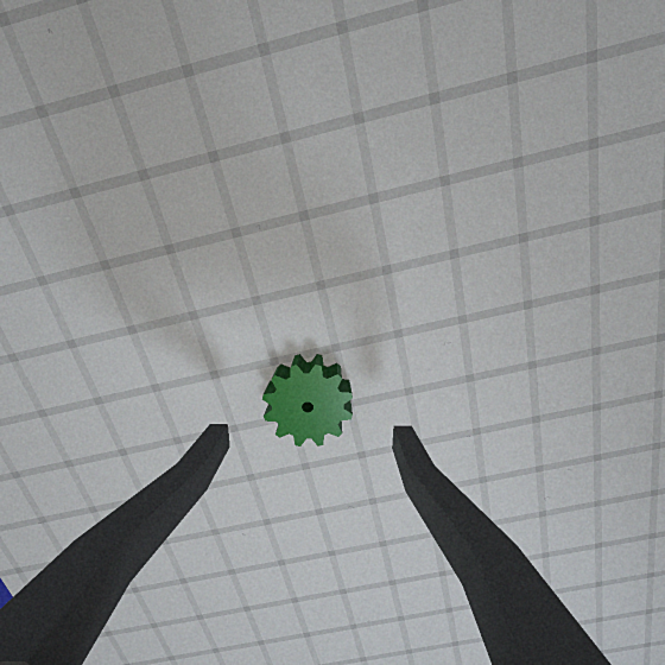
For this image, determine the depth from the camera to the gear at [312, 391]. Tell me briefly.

17.0 cm.

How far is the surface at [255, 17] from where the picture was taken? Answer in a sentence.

Its depth is about 14.2 cm.

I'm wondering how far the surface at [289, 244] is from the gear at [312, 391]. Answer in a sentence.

I'd say 8.4 cm.

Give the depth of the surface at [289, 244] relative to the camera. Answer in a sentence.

Its depth is about 16.8 cm.

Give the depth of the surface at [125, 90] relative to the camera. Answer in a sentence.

That's 15.0 cm.

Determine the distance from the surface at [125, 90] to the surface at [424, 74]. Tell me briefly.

~14.9 cm

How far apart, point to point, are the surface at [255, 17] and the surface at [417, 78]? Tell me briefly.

Roughly 8.2 cm.

